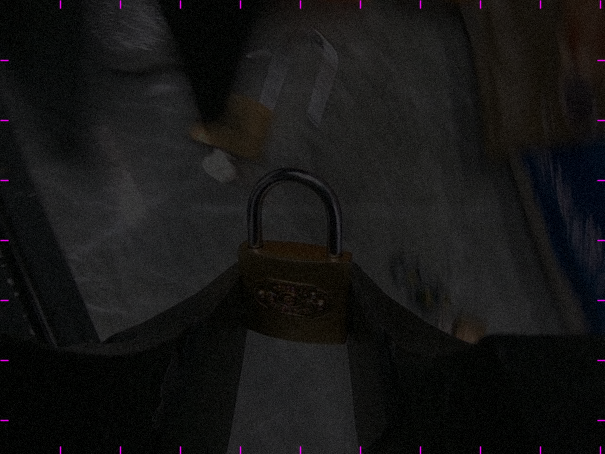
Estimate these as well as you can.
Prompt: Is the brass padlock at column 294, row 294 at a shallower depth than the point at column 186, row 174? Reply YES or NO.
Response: YES

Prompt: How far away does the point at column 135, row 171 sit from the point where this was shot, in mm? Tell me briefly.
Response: The depth is 296 millimetres.

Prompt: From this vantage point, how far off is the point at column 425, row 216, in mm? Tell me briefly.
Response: About 333 millimetres from the camera.

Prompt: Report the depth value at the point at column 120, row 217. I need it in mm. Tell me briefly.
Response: 294 millimetres from the camera.

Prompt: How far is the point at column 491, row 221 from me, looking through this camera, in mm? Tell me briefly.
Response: The point at column 491, row 221 sits about 343 millimetres away.

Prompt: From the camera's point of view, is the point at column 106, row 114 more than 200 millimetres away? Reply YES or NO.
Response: YES

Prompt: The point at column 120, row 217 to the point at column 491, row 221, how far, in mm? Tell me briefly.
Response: It's about 322 millimetres.

